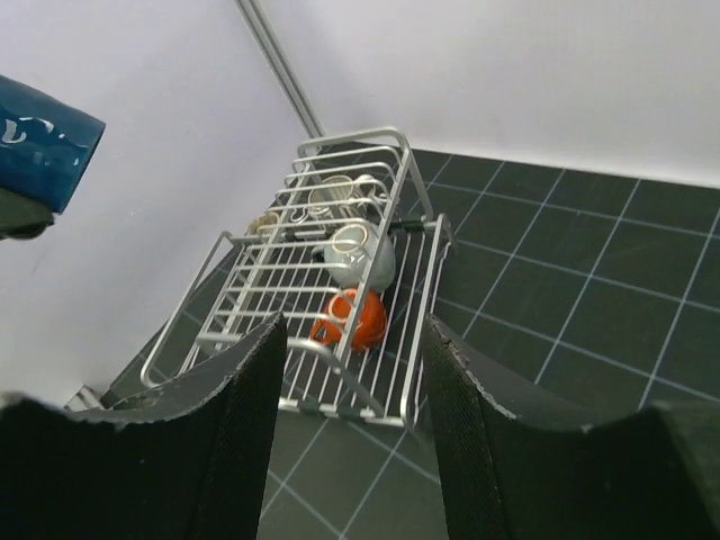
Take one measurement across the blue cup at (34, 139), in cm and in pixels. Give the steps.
Real size ≈ 7.8 cm
Edge pixels: (10, 189), (54, 99)
Size in pixels = √((54 - 10)² + (189 - 99)²) = 100 px
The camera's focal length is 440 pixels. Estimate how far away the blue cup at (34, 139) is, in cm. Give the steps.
Distance from the camera = focal length × real size / size in pixels = 440 × 7.8 / 100 = 34.3 cm
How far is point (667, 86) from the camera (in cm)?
55.0
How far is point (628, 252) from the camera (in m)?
0.583
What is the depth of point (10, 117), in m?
0.321
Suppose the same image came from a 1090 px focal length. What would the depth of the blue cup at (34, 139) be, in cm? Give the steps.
Distance from the camera = focal length × real size / size in pixels = 1090 × 7.8 / 100 = 85.0 cm
